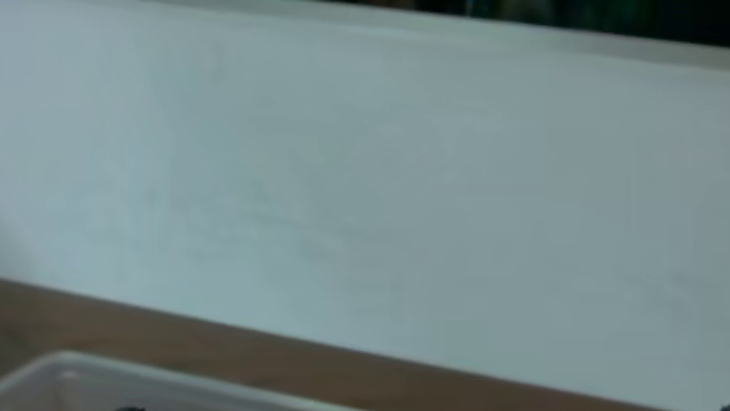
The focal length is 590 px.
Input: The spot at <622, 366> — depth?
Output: About 59.8 centimeters.
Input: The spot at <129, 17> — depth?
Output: About 63.4 centimeters.
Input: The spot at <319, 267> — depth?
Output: About 64.7 centimeters.
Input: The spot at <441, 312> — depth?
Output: About 62.9 centimeters.
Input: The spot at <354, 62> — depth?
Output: About 57.8 centimeters.
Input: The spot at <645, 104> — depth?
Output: About 52.3 centimeters.
